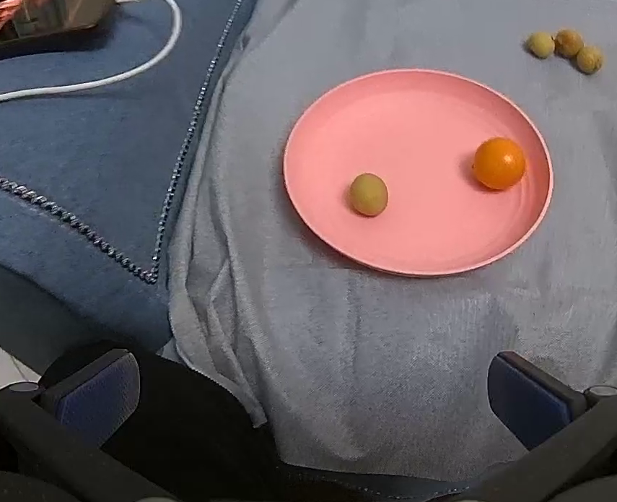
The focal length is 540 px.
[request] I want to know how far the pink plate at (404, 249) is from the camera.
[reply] around 36.8 cm
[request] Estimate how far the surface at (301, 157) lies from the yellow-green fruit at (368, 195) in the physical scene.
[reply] around 6.5 cm
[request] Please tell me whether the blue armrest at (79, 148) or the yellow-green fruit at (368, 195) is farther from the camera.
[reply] the yellow-green fruit
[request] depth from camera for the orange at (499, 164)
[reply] around 36.4 cm
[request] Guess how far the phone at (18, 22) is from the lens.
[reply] around 30.0 cm
